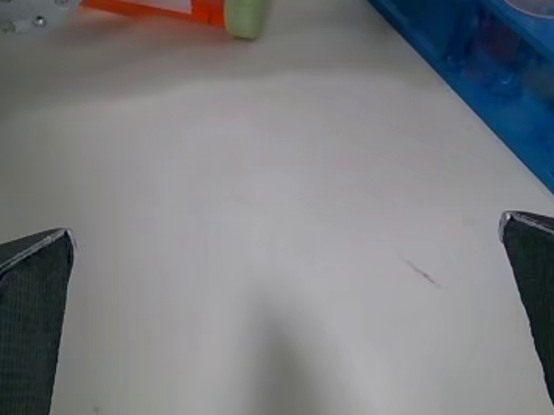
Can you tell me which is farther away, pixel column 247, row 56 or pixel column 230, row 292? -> pixel column 247, row 56
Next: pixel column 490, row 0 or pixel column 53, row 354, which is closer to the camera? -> pixel column 53, row 354
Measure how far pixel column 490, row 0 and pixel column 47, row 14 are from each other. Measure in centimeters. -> 16.3 cm
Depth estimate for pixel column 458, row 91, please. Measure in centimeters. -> 26.6 cm
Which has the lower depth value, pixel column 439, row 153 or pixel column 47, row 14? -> pixel column 47, row 14
